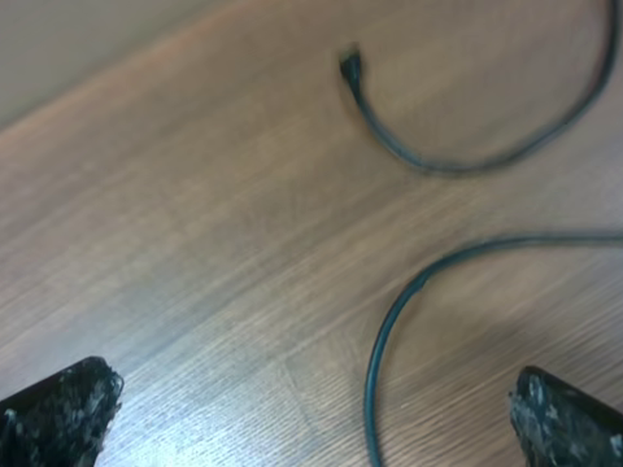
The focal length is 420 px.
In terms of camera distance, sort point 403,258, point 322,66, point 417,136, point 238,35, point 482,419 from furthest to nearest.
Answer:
point 238,35 → point 322,66 → point 417,136 → point 403,258 → point 482,419

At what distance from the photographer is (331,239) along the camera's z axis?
0.863 feet

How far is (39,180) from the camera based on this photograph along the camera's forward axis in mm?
328

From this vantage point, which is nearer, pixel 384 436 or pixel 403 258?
pixel 384 436

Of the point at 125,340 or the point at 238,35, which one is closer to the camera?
the point at 125,340

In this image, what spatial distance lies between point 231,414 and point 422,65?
0.852ft

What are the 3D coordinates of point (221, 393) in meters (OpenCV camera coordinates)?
(-0.052, 0.093, 0.244)

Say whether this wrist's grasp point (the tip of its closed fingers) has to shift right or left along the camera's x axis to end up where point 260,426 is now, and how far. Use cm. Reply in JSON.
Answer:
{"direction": "left", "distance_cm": 2.9}

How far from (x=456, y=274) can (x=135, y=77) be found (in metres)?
0.292

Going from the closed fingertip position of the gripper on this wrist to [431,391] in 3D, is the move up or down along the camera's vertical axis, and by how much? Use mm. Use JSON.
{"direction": "down", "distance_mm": 50}

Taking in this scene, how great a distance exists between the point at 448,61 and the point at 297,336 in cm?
21.3

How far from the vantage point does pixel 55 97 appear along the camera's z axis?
13.90 inches

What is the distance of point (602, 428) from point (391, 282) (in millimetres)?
180

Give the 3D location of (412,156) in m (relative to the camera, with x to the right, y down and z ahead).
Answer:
(0.065, -0.050, 0.271)

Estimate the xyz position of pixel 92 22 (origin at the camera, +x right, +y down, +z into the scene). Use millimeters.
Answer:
(-167, -161, 322)

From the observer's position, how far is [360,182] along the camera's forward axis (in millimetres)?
273

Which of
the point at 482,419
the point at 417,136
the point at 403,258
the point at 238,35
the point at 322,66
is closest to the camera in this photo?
the point at 482,419

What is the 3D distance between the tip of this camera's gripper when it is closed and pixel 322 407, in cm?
14.9

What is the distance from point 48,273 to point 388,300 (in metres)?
0.236

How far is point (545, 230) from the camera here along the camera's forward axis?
9.41 inches

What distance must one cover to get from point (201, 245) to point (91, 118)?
0.156 m

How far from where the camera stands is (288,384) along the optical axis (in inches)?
9.38

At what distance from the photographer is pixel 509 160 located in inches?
10.14

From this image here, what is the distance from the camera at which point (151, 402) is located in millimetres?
251

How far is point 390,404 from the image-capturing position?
0.736 feet

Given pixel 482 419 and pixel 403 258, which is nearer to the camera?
pixel 482 419

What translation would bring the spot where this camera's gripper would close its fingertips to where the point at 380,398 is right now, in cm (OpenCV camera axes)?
(3.7, 5.6, 13.1)
